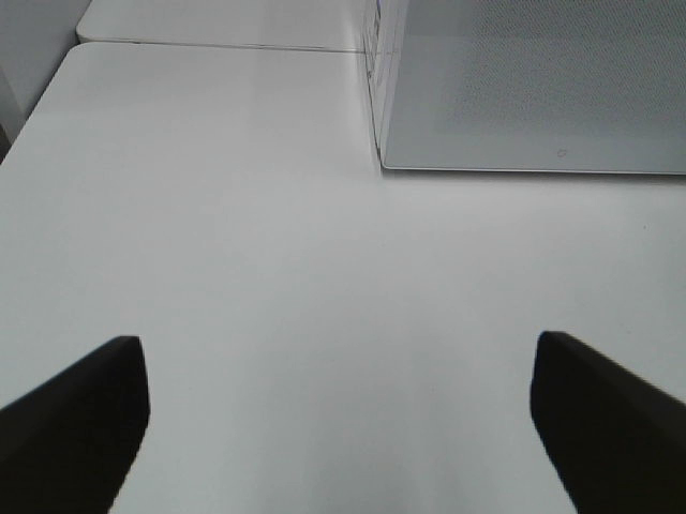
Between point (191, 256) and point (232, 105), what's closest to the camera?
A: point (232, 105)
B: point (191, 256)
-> B
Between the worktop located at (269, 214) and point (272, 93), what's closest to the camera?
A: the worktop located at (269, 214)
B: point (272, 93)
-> A
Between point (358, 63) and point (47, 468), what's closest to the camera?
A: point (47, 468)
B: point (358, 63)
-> A
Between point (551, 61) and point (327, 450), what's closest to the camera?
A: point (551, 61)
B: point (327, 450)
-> B
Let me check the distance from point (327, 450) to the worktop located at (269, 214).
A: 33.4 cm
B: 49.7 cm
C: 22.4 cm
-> C
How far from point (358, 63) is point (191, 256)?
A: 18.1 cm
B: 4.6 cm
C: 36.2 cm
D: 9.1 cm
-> C
